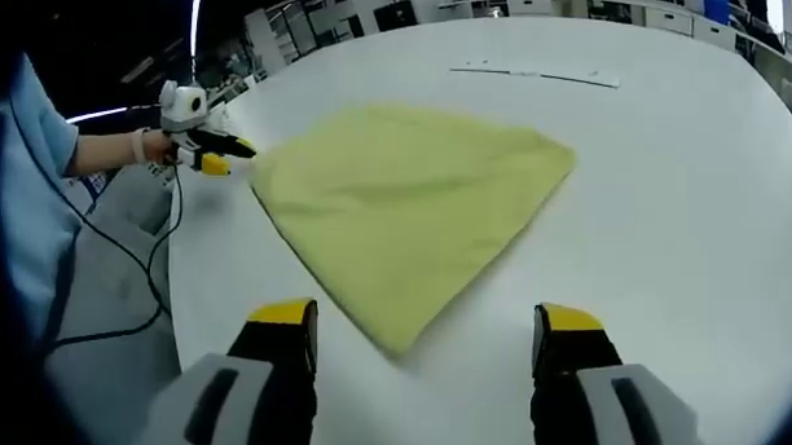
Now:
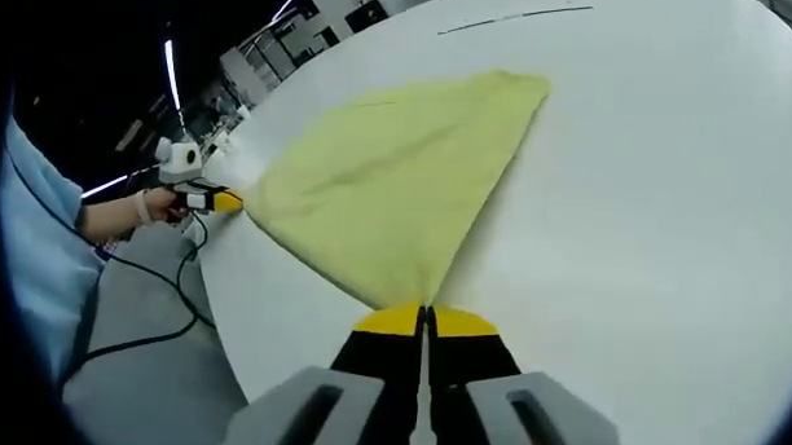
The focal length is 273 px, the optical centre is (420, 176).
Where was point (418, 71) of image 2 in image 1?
[416, 112]
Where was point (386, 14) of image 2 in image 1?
[415, 20]
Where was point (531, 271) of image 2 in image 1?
[441, 395]
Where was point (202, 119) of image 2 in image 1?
[213, 72]
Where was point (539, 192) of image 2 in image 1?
[477, 321]
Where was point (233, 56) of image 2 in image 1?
[258, 18]
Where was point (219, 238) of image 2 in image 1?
[189, 227]
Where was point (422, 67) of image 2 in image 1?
[421, 108]
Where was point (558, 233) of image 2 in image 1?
[478, 371]
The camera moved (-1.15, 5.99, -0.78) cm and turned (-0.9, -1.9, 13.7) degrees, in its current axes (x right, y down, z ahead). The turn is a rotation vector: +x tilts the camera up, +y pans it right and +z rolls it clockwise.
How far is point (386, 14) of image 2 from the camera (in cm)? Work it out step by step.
Match in image 1: (415, 20)
Lens distortion: too large to triangulate
Depth ≈ 228.6 cm
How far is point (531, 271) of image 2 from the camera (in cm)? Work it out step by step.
Match in image 1: (441, 395)
Lens distortion: too large to triangulate
Depth ≈ 11.4 cm
